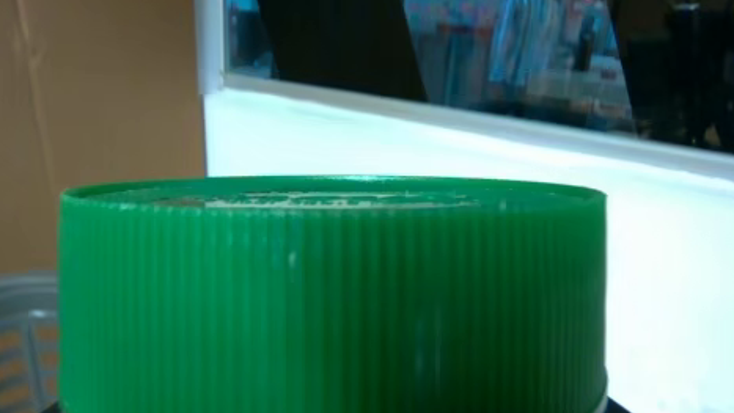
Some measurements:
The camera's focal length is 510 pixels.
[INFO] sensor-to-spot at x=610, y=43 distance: 18 in
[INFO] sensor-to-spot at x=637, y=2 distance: 18 in
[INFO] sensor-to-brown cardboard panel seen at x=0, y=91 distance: 18 in
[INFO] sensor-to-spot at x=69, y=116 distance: 20 in
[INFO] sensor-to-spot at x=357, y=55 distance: 23 in
